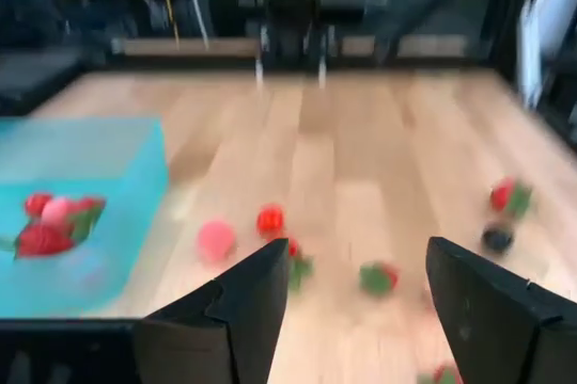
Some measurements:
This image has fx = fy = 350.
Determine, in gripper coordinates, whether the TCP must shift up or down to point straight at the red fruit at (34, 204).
Down.
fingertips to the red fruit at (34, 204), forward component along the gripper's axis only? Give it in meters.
0.193m.
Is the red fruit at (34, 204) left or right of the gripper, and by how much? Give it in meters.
Left 0.276m.
